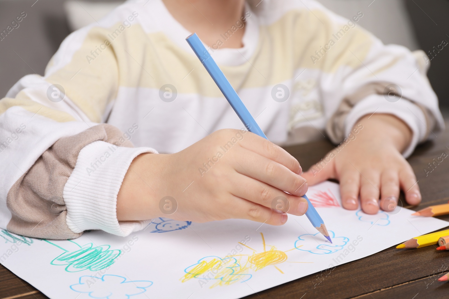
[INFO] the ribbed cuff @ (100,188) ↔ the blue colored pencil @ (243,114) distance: 0.110 m
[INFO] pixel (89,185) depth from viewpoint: 0.347 m
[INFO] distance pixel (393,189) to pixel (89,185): 0.251 m
